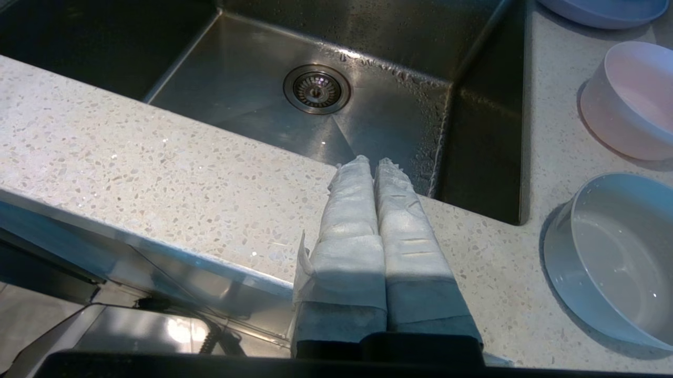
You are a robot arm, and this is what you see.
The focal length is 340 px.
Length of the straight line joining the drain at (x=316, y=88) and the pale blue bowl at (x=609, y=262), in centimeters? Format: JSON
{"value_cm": 48.3}
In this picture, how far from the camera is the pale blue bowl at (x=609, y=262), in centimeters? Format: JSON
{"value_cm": 25.3}
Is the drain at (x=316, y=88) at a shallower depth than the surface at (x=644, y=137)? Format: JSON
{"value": false}
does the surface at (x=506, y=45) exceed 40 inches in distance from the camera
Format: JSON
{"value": false}
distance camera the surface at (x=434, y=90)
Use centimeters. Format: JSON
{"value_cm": 62.7}
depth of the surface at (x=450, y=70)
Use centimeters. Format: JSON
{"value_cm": 61.2}
